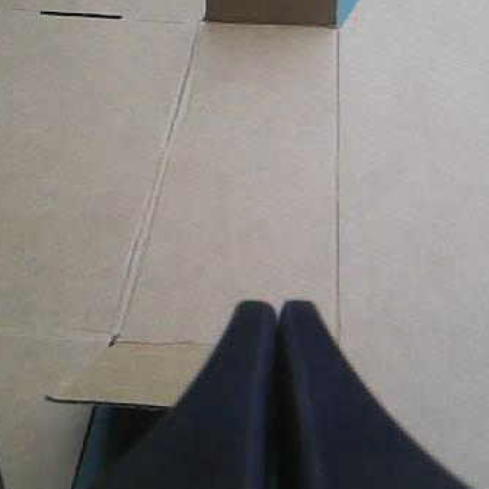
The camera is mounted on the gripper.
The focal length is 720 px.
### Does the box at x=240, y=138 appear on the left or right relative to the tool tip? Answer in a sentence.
With respect to the fingers, the box at x=240, y=138 is located on the left.

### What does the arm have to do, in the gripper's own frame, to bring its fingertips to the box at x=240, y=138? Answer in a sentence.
In the gripper's own frame, the offset from the fingertips to the box at x=240, y=138 is 18 mm to the left, 65 mm down and 302 mm forward.

